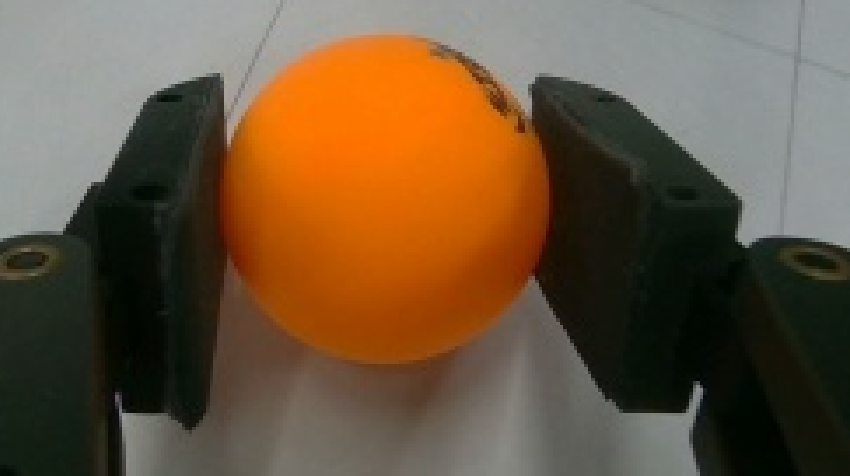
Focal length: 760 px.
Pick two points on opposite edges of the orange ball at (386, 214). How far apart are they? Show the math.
True size ≈ 3.4 cm
Opposite edges: (386, 36), (386, 362)
Size in the image = 362 - 36 = 326 px
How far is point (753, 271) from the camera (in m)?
0.068
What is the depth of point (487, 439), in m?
0.108
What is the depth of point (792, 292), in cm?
6.5
